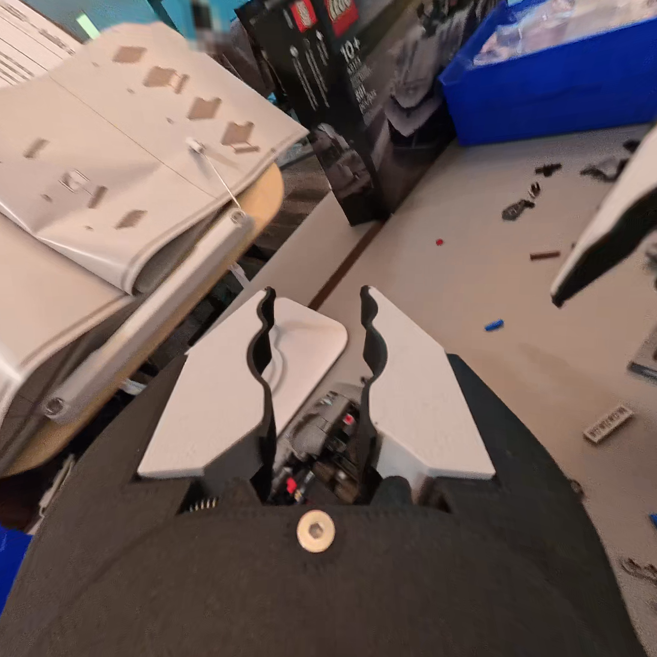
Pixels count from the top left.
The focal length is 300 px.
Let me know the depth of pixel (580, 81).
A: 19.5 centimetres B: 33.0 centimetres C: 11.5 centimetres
B
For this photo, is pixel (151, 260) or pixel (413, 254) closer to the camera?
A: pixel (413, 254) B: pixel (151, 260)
B
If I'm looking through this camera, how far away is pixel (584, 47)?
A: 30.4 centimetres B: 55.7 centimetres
A
